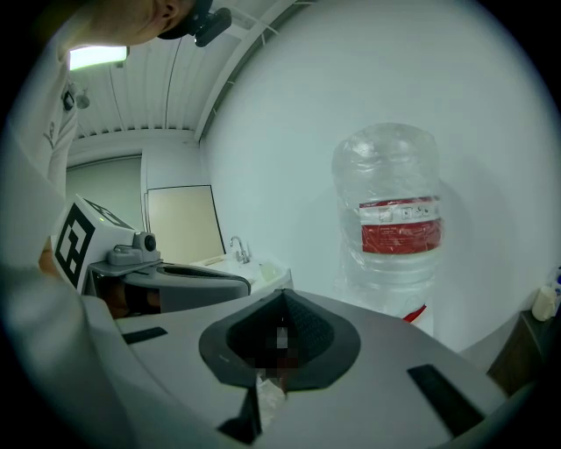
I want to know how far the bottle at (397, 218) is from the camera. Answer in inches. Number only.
7.3
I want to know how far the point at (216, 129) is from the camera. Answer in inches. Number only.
54.8
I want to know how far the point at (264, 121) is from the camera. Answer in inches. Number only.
29.9
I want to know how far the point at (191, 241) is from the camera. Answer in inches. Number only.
59.0
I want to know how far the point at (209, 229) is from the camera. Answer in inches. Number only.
66.2
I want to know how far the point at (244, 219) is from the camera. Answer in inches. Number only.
44.6
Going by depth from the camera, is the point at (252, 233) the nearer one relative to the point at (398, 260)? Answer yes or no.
no
